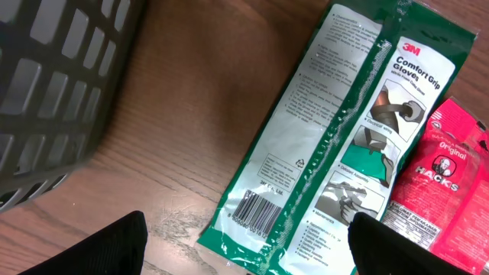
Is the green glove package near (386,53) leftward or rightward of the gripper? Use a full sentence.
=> Compared with the jaws, the green glove package near (386,53) is off to the right.
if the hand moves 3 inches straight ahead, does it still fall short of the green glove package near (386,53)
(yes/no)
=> Yes.
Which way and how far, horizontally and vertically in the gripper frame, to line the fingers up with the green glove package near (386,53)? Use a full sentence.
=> It's 5.1 inches right and 1.8 inches up in the gripper's frame.
